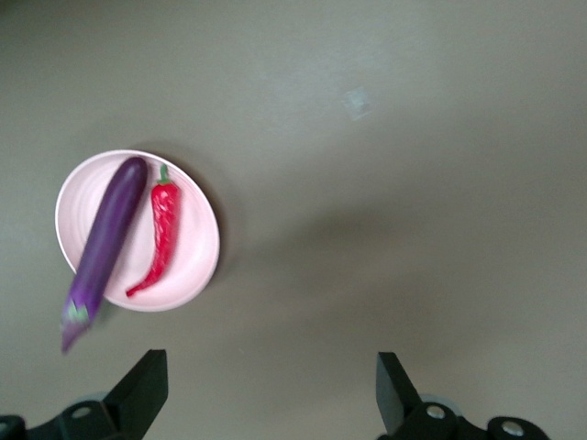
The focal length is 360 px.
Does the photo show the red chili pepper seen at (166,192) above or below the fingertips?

above

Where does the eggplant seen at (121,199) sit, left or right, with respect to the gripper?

left

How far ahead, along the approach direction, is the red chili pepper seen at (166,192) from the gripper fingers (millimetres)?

roughly 252 mm

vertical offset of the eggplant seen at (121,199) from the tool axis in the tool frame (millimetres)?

up by 69 mm

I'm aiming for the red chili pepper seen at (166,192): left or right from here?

left

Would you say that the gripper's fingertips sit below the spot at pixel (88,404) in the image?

no

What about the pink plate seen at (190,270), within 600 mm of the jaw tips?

yes

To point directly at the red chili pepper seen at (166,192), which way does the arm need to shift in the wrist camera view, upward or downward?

up

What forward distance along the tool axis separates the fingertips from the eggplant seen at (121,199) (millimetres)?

roughly 242 mm

